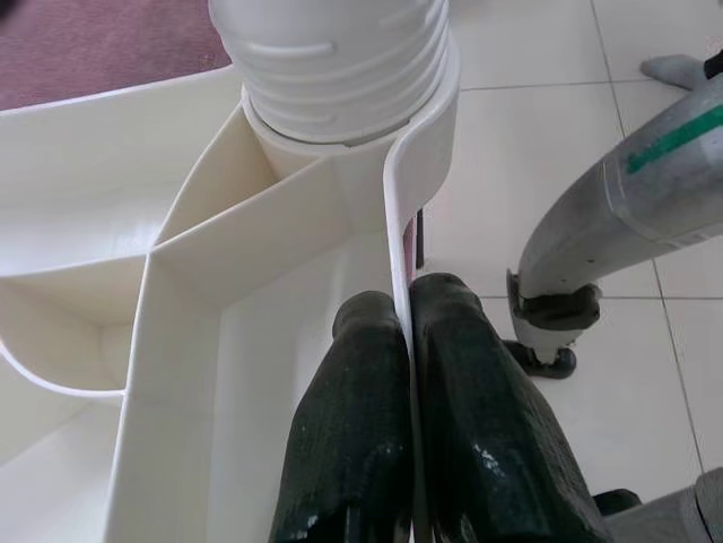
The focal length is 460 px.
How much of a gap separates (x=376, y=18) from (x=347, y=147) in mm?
43

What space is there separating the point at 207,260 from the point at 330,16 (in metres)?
0.089

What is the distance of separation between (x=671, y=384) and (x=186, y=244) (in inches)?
33.94

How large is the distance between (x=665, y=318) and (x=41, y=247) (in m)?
0.904

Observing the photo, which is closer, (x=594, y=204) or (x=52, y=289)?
(x=52, y=289)

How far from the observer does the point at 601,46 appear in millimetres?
1050

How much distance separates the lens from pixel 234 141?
151mm

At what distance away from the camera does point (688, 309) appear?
0.797m

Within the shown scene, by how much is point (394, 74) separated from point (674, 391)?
2.826 feet

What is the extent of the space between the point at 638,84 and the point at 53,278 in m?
1.132

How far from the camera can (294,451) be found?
67 mm

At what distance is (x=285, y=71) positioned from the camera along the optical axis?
11.0cm

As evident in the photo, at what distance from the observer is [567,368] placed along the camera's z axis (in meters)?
0.792

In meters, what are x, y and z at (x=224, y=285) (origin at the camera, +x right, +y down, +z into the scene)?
(-0.050, 0.005, 0.162)

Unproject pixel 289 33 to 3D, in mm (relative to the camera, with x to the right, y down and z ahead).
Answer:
(-17, -53, 102)

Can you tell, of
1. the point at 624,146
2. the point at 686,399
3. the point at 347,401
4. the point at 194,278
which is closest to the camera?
the point at 347,401

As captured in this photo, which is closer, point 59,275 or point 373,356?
point 373,356

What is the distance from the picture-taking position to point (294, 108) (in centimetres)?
12.1

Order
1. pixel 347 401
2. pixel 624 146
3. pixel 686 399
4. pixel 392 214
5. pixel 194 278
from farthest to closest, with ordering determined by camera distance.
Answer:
pixel 686 399, pixel 624 146, pixel 194 278, pixel 392 214, pixel 347 401

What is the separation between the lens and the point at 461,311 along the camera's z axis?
0.068 metres

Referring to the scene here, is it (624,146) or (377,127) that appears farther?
(624,146)

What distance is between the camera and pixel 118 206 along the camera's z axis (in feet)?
0.753

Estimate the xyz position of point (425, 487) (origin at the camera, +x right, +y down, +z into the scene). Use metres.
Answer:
(0.008, 0.030, 0.064)
